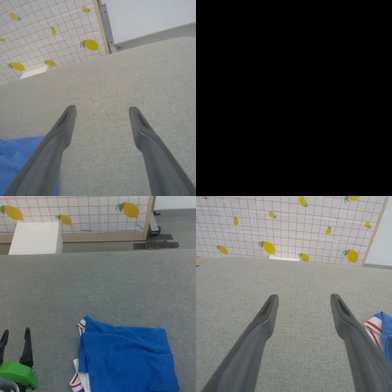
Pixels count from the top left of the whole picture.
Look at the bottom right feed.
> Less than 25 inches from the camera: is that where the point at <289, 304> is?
yes
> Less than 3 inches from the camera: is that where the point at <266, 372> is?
no
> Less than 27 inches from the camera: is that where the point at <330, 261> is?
no
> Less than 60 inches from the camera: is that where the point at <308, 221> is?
yes
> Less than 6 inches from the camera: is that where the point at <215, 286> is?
no
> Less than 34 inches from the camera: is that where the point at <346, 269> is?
yes
